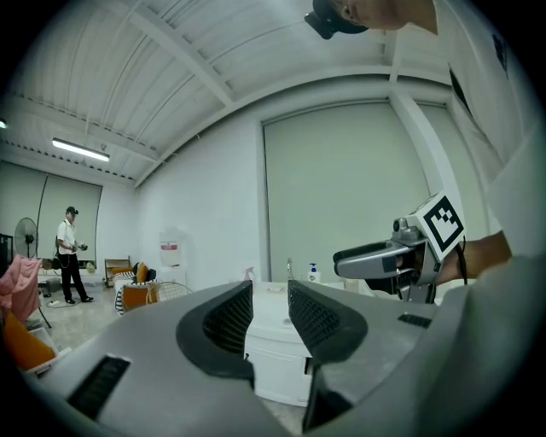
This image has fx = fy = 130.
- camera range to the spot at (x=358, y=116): 3.4 feet
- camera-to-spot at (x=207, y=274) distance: 4.1 feet
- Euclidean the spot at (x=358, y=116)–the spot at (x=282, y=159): 3.2 feet
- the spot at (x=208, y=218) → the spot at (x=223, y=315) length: 4.7 feet
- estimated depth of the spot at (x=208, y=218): 4.4 feet
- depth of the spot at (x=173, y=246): 4.4 feet
